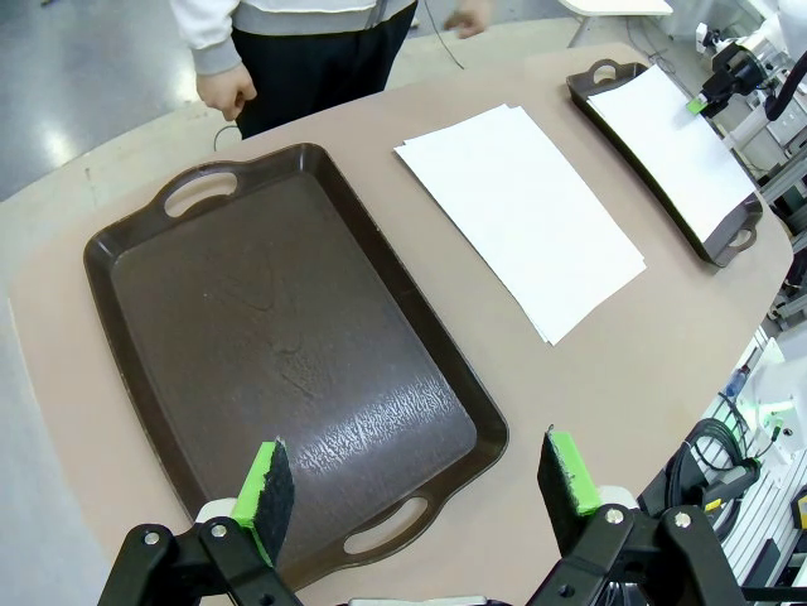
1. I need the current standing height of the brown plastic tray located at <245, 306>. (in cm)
2.3 centimeters.
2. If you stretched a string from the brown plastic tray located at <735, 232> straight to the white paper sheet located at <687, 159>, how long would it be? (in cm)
15.5 centimeters.
